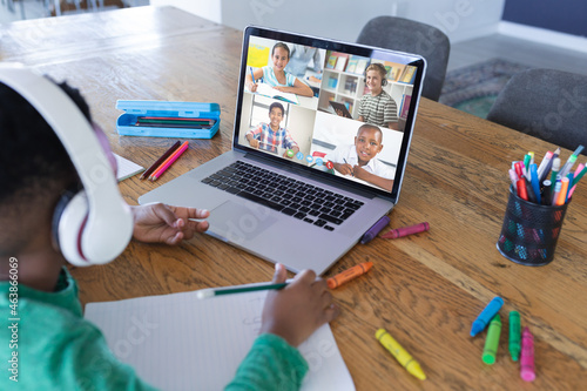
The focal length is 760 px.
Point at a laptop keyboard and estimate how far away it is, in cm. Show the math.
Pixel: (285, 194)
Edge pixels: (203, 179), (351, 214)
Size in the image = √((351 - 203)² + (214 - 179)²) = 152 px
Real size ≈ 24.8 cm
Depth = focal length × real size / size in the image = 760 × 24.8 / 152 = 124.0 cm
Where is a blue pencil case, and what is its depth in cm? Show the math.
Pixel: (168, 119)
Edge pixels: (117, 119), (218, 120)
Size in the image = √((218 - 117)² + (120 - 119)²) = 101 px
Real size ≈ 19.5 cm
Depth = focal length × real size / size in the image = 760 × 19.5 / 101 = 146.7 cm
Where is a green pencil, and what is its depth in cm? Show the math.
Pixel: (237, 290)
Edge pixels: (197, 294), (287, 284)
Size in the image = √((287 - 197)² + (294 - 284)²) = 91 px
Real size ≈ 11.0 cm
Depth = focal length × real size / size in the image = 760 × 11.0 / 91 = 91.9 cm
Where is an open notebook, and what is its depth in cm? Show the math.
Pixel: (203, 341)
Edge pixels: (86, 317), (342, 359)
Size in the image = √((342 - 86)² + (359 - 317)²) = 259 px
Real size ≈ 33.4 cm
Depth = focal length × real size / size in the image = 760 × 33.4 / 259 = 98.0 cm
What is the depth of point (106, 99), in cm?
163.1
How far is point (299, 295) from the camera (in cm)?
99.7
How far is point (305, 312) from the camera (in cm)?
98.3
